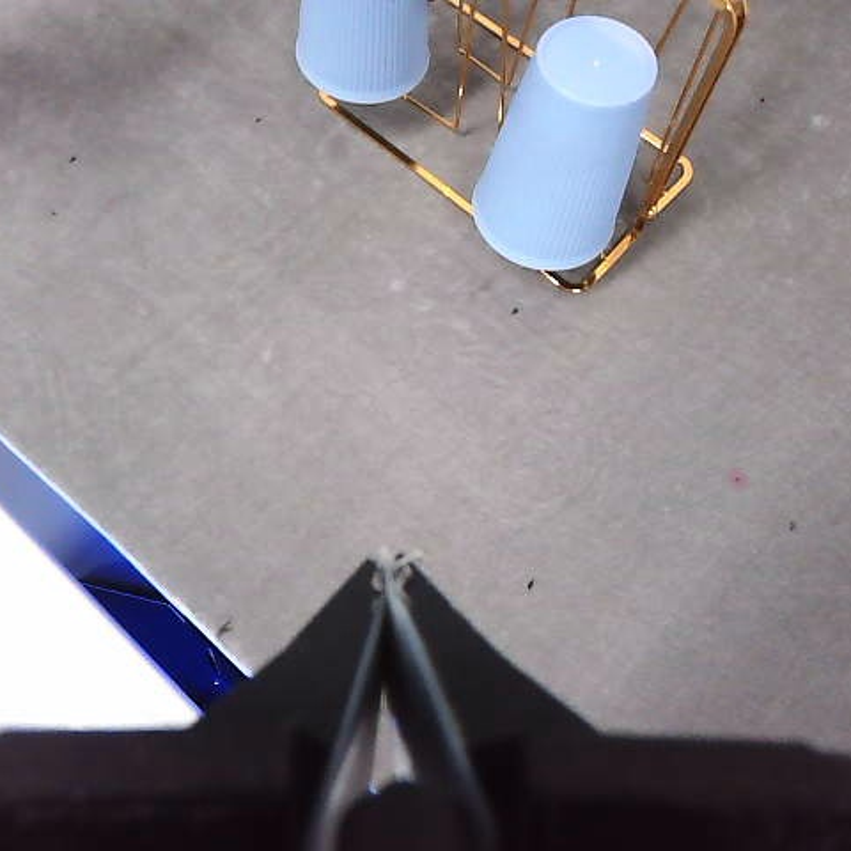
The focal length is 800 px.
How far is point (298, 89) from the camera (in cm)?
54.0
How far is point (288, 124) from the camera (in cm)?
52.9
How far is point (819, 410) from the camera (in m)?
0.465
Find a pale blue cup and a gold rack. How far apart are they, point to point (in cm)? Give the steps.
Pale blue cup: pixel (548, 194), depth ≈ 40.3 cm
Gold rack: pixel (671, 169), depth ≈ 45.3 cm
Difference across the image ≈ 8.3 cm
Depth difference = 45.3 - 40.3 = 5.0 cm
Total distance = √(difference across the image² + depth difference²) = √(8.3² + 5.0²) = 9.7 cm
